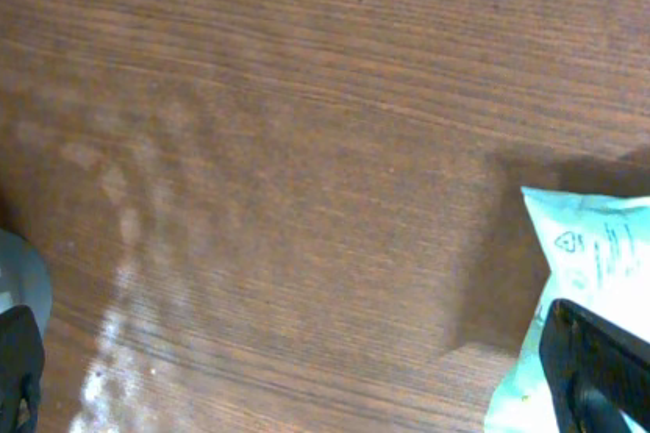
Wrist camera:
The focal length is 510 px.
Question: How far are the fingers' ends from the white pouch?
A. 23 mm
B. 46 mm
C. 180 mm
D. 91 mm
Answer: C

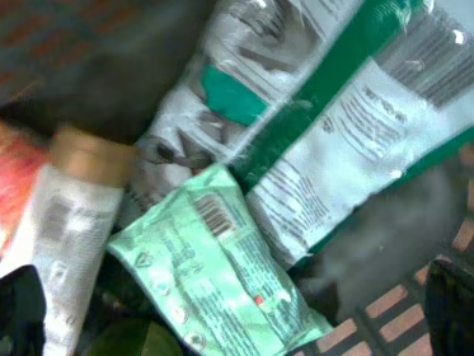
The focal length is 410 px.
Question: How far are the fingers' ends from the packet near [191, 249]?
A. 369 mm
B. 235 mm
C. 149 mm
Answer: C

